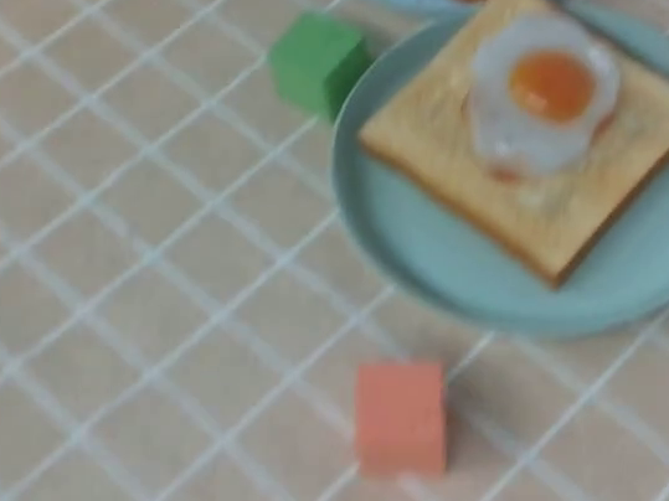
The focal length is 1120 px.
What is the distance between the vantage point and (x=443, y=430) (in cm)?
42.7

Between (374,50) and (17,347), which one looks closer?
(17,347)

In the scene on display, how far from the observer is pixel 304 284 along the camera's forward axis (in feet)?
1.663

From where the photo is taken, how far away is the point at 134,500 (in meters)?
0.463

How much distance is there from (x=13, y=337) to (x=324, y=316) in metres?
0.140

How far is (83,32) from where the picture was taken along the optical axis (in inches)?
23.83

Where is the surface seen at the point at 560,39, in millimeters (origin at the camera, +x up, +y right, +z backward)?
(98, 105, -519)

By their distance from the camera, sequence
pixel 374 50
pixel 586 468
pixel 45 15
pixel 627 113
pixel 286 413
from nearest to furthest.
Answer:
pixel 586 468 < pixel 286 413 < pixel 627 113 < pixel 374 50 < pixel 45 15

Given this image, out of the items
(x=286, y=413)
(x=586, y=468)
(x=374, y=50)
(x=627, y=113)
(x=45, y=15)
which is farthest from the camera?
(x=45, y=15)

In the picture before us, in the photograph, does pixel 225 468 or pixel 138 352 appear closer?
pixel 225 468

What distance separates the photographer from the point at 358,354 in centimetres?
48.5

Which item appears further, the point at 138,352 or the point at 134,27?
the point at 134,27

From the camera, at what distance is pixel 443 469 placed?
1.454ft

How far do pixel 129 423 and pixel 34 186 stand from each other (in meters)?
0.141

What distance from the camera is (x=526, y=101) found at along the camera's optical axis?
1.664ft

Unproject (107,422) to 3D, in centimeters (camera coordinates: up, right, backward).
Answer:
(-7.3, -9.6, -48.3)

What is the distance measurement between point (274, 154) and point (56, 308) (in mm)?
125

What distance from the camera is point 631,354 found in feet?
1.537

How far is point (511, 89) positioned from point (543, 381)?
0.136 metres

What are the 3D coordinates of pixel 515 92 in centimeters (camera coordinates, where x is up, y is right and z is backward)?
(7.2, 8.3, -51.0)

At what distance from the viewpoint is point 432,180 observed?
0.500 m

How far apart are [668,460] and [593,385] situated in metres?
0.043
